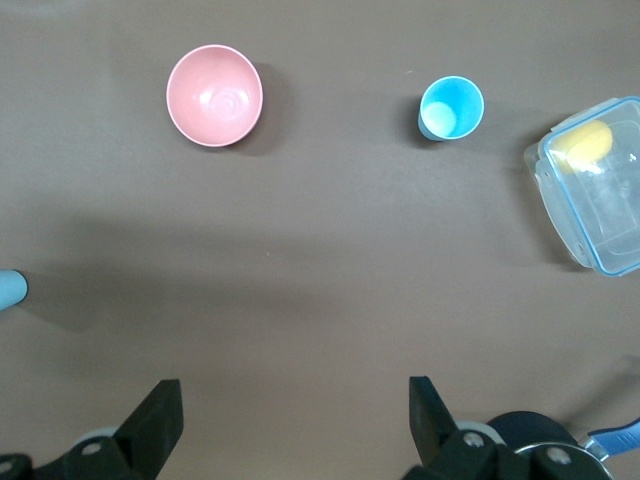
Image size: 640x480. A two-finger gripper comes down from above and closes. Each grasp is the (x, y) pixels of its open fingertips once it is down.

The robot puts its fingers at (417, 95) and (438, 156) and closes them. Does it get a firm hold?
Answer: No

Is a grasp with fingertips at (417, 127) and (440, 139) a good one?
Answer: No

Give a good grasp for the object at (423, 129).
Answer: [[417, 135], [433, 122]]

